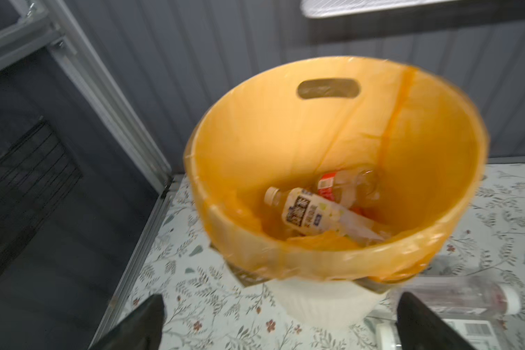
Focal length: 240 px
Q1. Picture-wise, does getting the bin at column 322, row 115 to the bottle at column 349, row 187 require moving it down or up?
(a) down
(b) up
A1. a

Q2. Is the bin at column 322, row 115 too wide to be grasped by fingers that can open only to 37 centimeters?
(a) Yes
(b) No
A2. b

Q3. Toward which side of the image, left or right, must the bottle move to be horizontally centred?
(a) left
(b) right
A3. a

